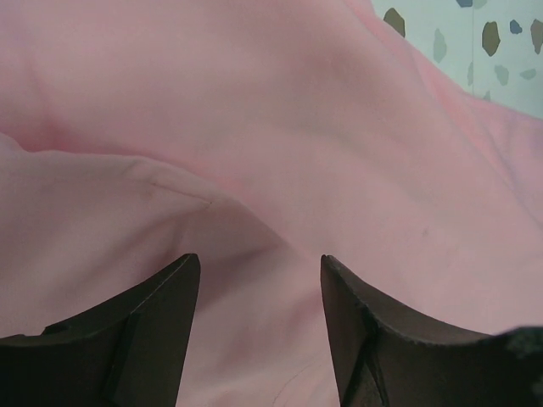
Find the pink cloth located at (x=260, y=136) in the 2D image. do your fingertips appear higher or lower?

Lower.

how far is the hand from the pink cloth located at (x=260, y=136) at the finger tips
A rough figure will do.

6cm.

